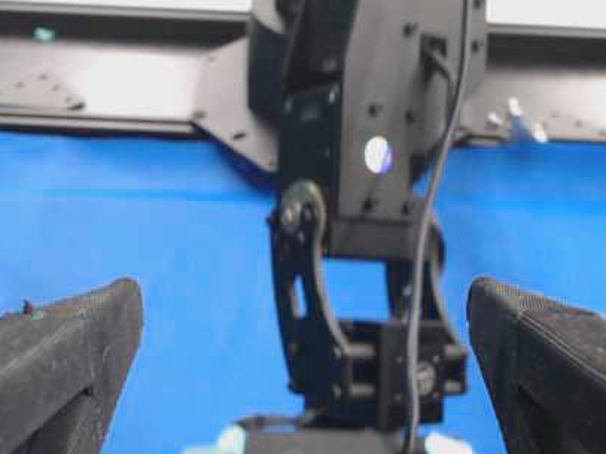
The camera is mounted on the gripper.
Q1. From where this photo was taken, how far away is point column 511, row 195?
A1. The depth of point column 511, row 195 is 64.2 centimetres.

Q2. ok so point column 23, row 334 and point column 145, row 148, which one is further away from the camera in this shot
A2. Looking at point column 23, row 334 and point column 145, row 148, the one further back is point column 145, row 148.

Q3. How much distance separates the camera from point column 69, row 103?
A3. Relative to the camera, point column 69, row 103 sits at a depth of 71.3 centimetres.

